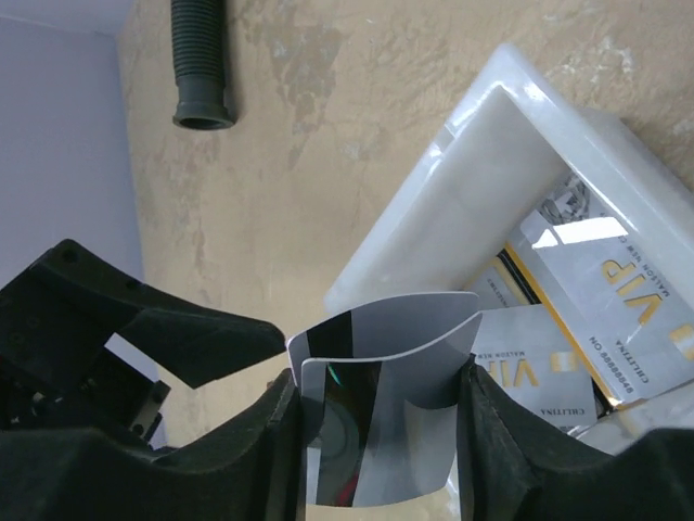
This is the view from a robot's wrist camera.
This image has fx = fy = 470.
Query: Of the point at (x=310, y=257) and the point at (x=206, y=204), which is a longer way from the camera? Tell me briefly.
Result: It's the point at (x=206, y=204).
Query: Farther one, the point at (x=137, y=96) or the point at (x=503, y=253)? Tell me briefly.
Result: The more distant is the point at (x=137, y=96).
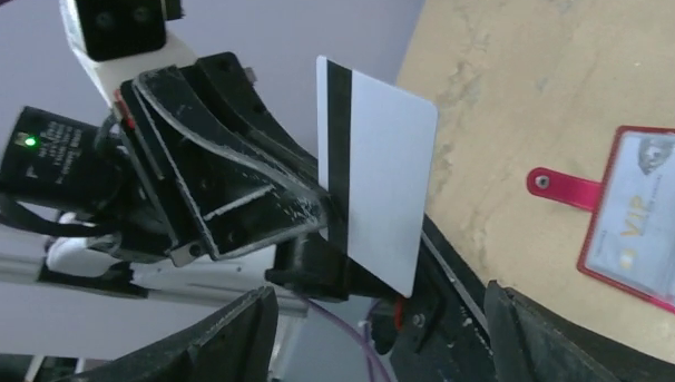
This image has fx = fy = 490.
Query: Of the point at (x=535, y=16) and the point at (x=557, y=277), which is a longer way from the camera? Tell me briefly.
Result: It's the point at (x=535, y=16).
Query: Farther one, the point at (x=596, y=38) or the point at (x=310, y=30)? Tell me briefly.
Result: The more distant is the point at (x=310, y=30).
